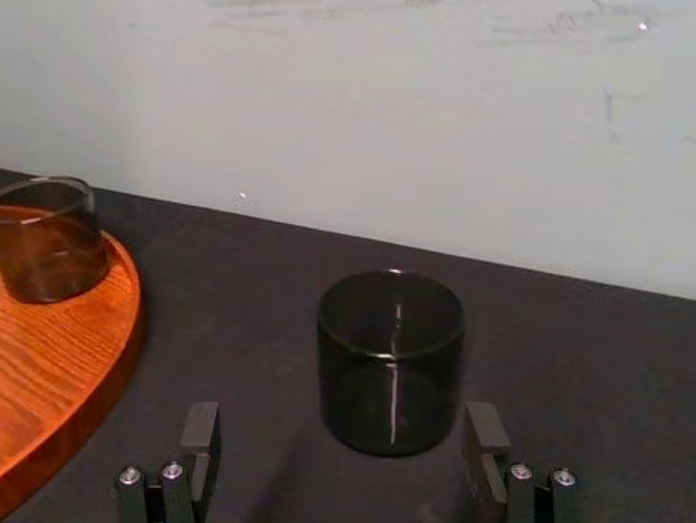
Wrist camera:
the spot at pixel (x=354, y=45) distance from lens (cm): 39
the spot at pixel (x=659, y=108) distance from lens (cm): 34
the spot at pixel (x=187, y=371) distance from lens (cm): 32
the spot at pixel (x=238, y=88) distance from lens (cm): 44
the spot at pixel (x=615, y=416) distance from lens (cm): 29
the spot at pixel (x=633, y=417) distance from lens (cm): 29
